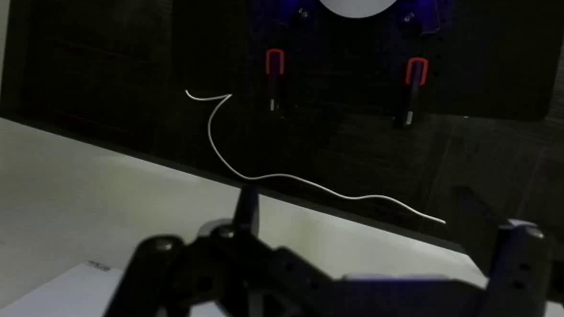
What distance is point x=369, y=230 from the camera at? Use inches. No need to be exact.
Approx. 49 inches
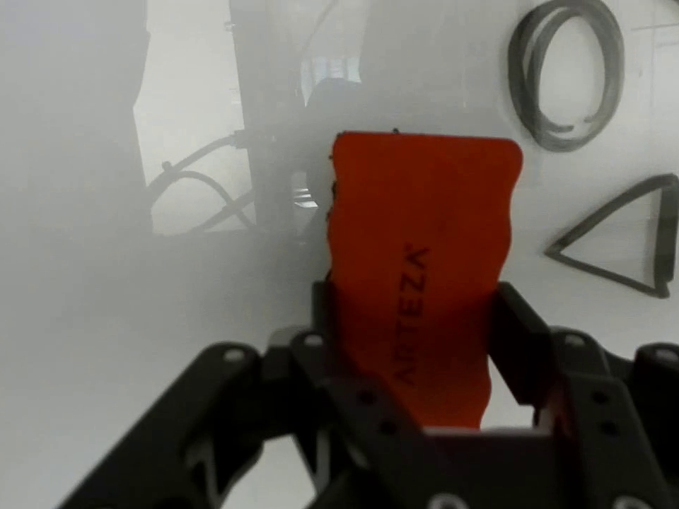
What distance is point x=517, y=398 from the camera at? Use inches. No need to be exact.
Approx. 6 inches
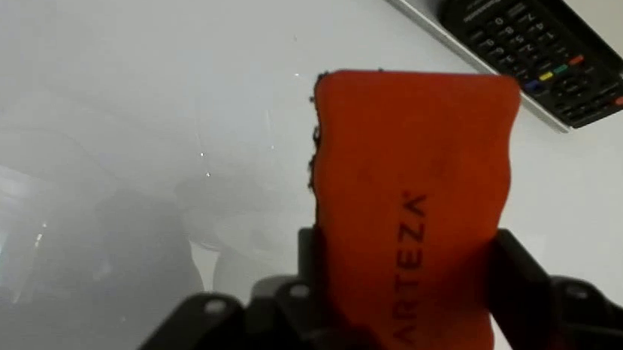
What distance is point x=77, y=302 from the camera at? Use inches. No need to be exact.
Approx. 9 inches
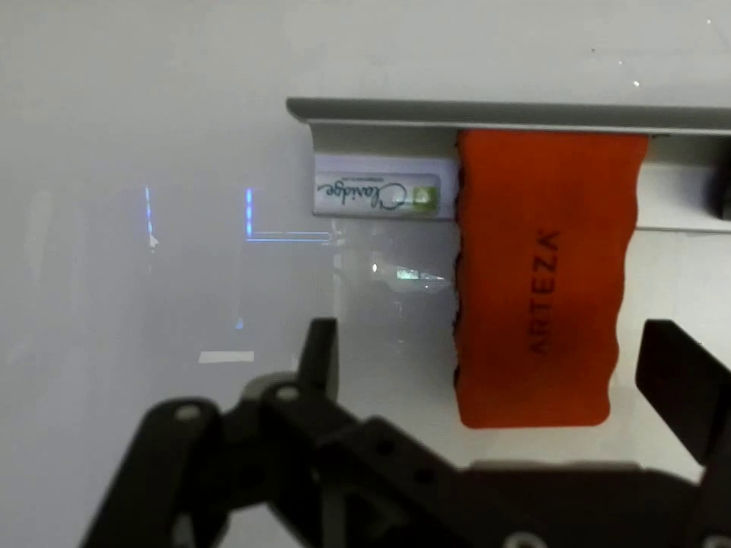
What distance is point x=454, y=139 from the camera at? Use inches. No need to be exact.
Approx. 8 inches
